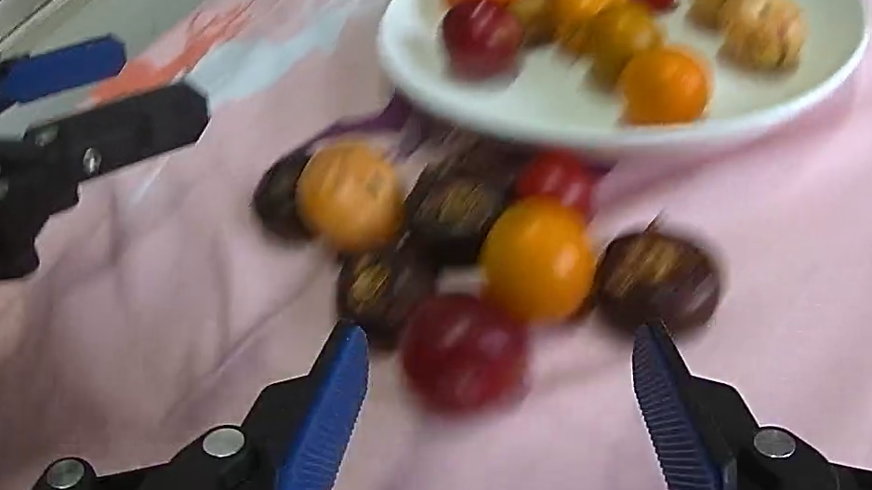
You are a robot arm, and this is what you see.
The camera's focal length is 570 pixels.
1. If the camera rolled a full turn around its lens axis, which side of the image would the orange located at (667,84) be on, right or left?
right
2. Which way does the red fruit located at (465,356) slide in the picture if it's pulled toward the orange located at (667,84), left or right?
right
